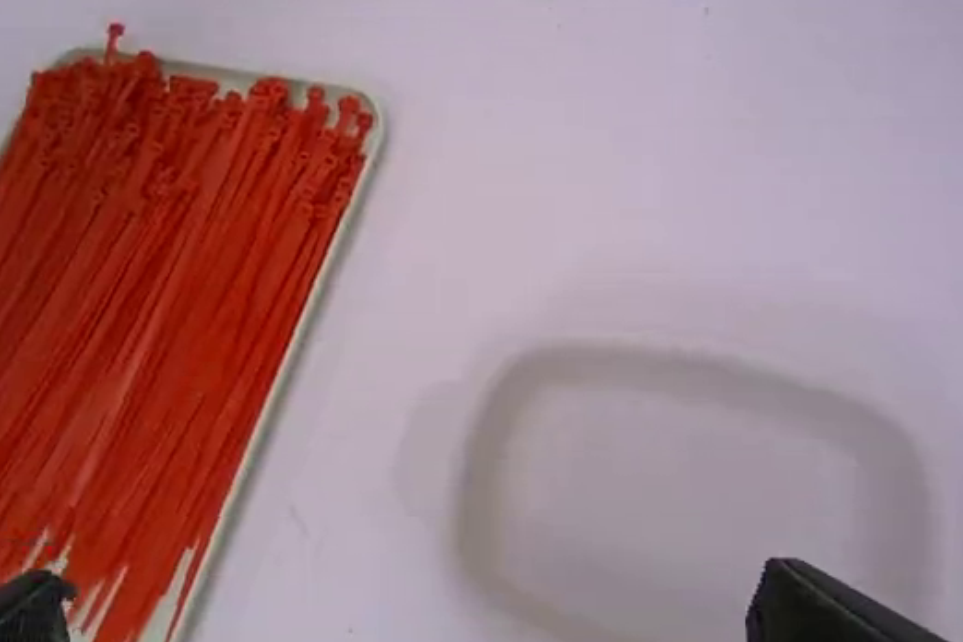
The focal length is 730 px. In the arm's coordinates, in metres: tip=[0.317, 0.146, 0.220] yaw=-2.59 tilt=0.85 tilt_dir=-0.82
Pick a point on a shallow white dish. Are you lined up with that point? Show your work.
Shallow white dish: at (681, 499)
Spot straight below the gripper: (537, 618)
Gap right in the picture ≈ 0.069 m
Gap up in the picture ≈ 0.051 m
Picture right, in the arm's axes = (cos(yaw), sin(yaw)) = (cos(-2.59), sin(-2.59)) = (-0.852, -0.524)
Picture up, in the arm's axes = (-sin(yaw), cos(yaw)) = (0.524, -0.852)
Move = gap right × picture right + gap up × picture up = 0.069 × (-0.852, -0.524) + 0.051 × (0.524, -0.852) = (-0.032, -0.080) m
Goal = tip + move = (0.317, 0.146) + (-0.032, -0.080) = (0.285, 0.066) m
Length of the move = √((-0.032)² + (-0.080)²) = 0.086 m
Lined up (within 0.02 m)? 0.086 ≥ 0.02, so no
